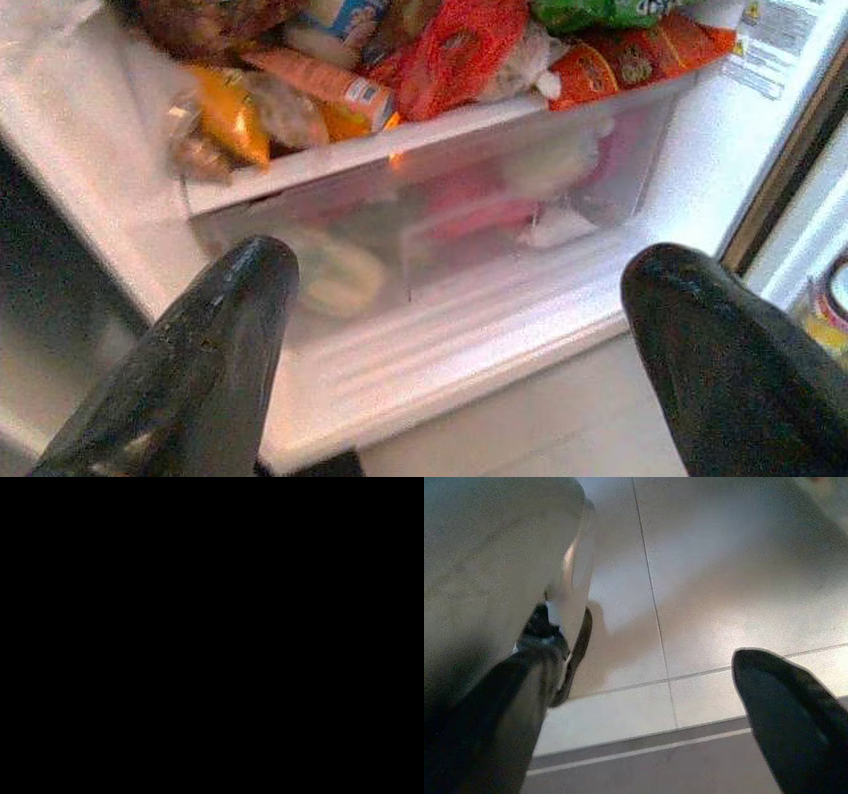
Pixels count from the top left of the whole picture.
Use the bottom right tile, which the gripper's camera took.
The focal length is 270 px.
> The spot at (748, 654) closer than the spot at (611, 594)? True or false?
True.
> The spot at (808, 695) is how far from the spot at (637, 684) (millimetres)?
Approximately 536 mm.
> how far is it the spot at (611, 594) to the spot at (748, 654)
Answer in millimetres.
Approximately 495 mm.
> Along the camera's depth axis, how much farther is the spot at (637, 684) than the spot at (808, 695) (millimetres)?
Approximately 525 mm.
> how far is it the spot at (828, 651) to the spot at (668, 680)
Answer in millimetres.
Approximately 347 mm.
> What distance is the spot at (828, 651) from the camera at (millimetres)?
Approximately 570 mm.
> What's the camera depth reading for the spot at (668, 680) (millimetres)?
Approximately 578 mm.
